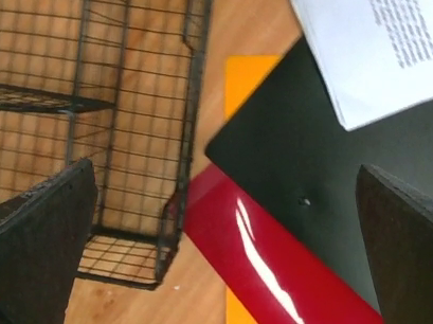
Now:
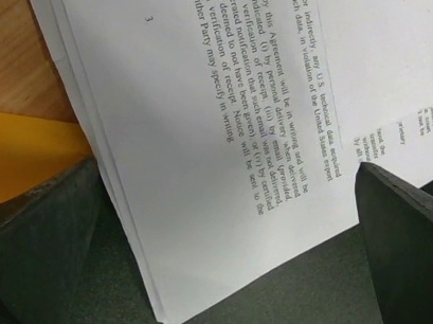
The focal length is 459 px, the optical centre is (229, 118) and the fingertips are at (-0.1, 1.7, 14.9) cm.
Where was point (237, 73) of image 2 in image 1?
out of view
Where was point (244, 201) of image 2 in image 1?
[389, 59]
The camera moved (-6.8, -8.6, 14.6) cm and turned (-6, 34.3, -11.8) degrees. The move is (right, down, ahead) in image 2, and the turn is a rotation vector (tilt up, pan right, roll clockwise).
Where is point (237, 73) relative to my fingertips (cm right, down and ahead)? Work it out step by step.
In image 1: out of view, so can't triangulate
Depth by eye ≈ 15.9 cm
Right of the camera = (x - centre x) · depth / focal length = (237 - 229) · 15.9 / 459 = 0.3 cm
Down from the camera = (y - centre y) · depth / focal length = (73 - 118) · 15.9 / 459 = -1.6 cm
From the fingertips = (right, down, depth) - fingertips = (0.3, -1.6, 15.9) - (-0.1, 1.7, 14.9) = (0.4, -3.3, 1.0) cm
Would the fingertips close on that exact spot? no
